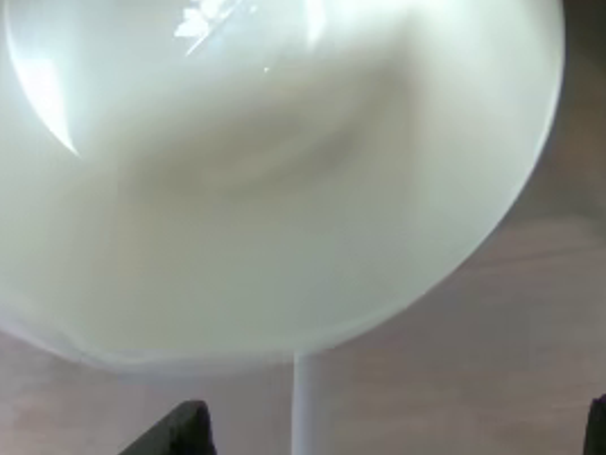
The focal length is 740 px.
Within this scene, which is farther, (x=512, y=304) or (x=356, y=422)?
(x=356, y=422)

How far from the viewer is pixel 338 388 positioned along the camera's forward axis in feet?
0.77

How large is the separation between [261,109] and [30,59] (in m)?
0.05

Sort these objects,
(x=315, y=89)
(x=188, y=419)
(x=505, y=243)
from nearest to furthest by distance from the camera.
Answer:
(x=188, y=419), (x=315, y=89), (x=505, y=243)

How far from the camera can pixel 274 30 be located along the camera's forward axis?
17.2 cm

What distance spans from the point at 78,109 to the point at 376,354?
11.2 cm

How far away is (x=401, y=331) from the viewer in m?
0.23

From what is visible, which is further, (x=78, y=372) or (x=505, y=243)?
(x=78, y=372)

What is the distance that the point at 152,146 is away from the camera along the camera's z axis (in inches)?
7.16

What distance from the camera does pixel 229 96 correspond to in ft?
0.58

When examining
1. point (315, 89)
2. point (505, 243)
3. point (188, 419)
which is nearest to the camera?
point (188, 419)

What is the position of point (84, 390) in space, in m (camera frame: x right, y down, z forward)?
(-0.067, 0.051, 0.246)

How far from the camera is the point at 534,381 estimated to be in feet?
0.74

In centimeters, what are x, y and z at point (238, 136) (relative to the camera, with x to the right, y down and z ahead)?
(-1.5, -2.2, 18.0)

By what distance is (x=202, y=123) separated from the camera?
0.18 meters

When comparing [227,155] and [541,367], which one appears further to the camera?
[541,367]

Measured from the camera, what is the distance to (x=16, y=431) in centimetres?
25.6

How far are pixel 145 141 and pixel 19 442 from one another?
0.13 m

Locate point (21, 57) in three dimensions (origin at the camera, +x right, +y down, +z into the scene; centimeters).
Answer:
(-6.3, -3.8, 17.3)

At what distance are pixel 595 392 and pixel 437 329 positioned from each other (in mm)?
56

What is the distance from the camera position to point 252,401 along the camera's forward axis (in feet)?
0.79

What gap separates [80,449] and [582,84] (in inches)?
7.69
